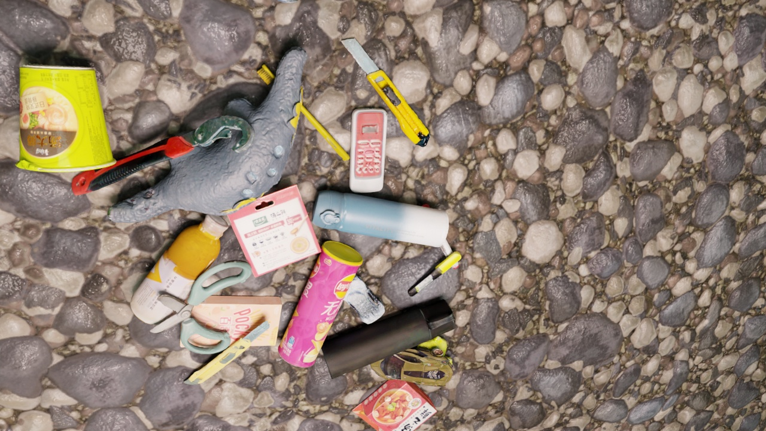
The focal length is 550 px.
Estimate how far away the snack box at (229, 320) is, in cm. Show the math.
Opposite edges: (191, 315), (280, 317)
Physical size parallel to the image plane ≈ 14.7 cm
Apparent size = sqrt((280 - 191)^2 + (317 - 315)^2) = 89 px
Depth = focal length * physical size / apparent size = 550 * 14.7 / 89 = 90.8 cm
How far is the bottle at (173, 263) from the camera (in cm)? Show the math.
Opposite edges: (222, 216), (143, 322)
Physical size parallel to the image plane ≈ 19.9 cm
Apparent size = sqrt((222 - 143)^2 + (322 - 216)^2) = 132 px
Depth = focal length * physical size / apparent size = 550 * 19.9 / 132 = 82.9 cm
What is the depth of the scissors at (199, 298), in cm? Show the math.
Opposite edges: (232, 260), (203, 354)
Physical size parallel to the image plane ≈ 15.1 cm
Apparent size = sqrt((232 - 203)^2 + (354 - 260)^2) = 98 px
Depth = focal length * physical size / apparent size = 550 * 15.1 / 98 = 84.7 cm
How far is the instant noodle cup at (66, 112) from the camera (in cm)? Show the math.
Opposite edges: (65, 66), (65, 172)
Physical size parallel to the image plane ≈ 13.1 cm
Apparent size = 172 - 66 = 106 px
Depth = focal length * physical size / apparent size = 550 * 13.1 / 106 = 68.0 cm
